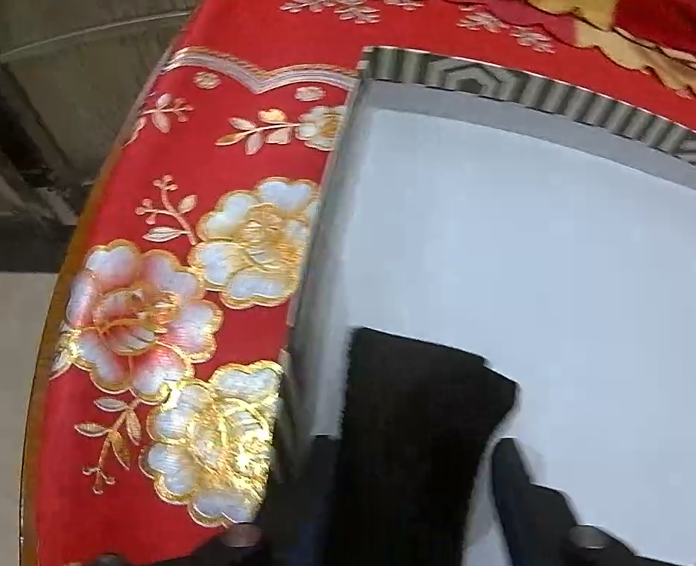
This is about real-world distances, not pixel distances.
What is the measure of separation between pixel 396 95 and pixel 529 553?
0.18 m

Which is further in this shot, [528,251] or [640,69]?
[640,69]

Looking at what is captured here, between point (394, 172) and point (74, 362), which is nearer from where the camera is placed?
point (74, 362)

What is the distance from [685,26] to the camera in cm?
23.3

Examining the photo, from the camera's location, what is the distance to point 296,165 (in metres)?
0.19

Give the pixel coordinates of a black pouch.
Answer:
(409, 503)

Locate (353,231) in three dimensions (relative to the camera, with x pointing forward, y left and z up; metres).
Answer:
(0.171, -0.002, 0.019)

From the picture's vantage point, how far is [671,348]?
152 millimetres

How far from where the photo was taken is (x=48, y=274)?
1.07 meters

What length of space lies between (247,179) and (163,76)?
7.6cm

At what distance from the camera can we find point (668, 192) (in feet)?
0.60

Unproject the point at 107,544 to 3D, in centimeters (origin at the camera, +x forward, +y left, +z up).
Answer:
(12.1, 8.5, -8.3)

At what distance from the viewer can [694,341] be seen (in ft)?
0.50

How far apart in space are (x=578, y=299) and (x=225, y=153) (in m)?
0.16

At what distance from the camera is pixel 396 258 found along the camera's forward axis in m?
0.17

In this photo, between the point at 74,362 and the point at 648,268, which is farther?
the point at 648,268

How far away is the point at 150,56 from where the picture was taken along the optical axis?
67.0 cm

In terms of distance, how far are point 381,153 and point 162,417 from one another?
13.2 centimetres

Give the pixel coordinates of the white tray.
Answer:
(640, 302)
